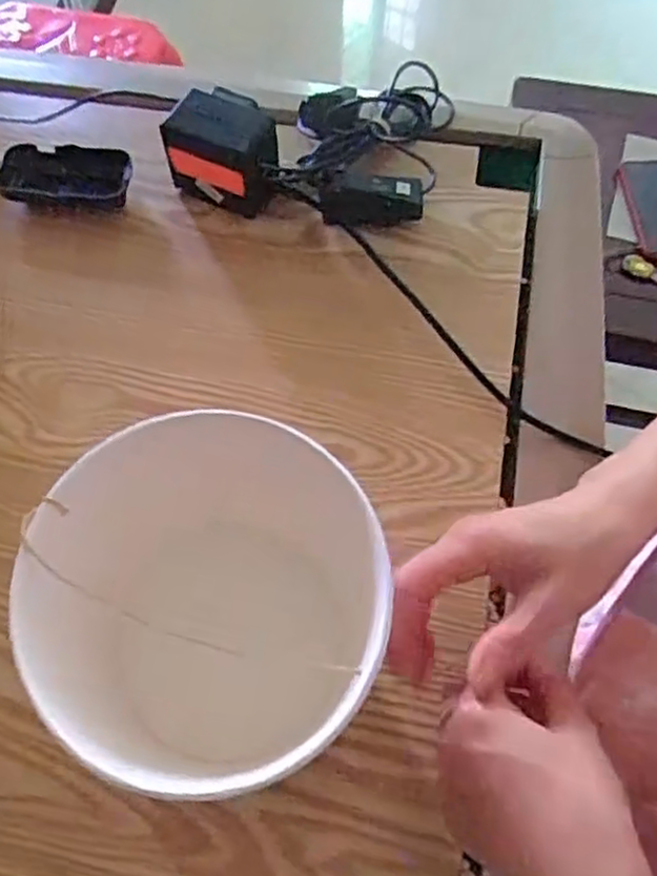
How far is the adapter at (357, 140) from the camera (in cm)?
58.9
